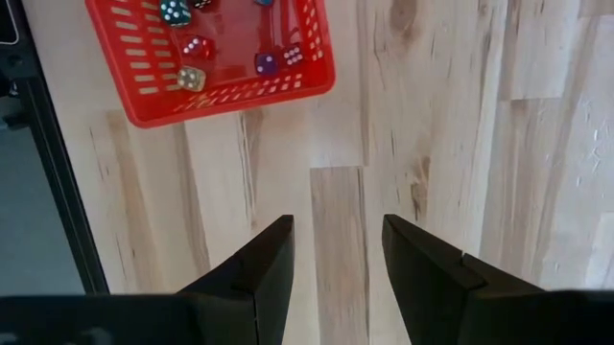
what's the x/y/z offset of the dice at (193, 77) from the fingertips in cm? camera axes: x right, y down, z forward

(-8.8, -8.0, 9.2)

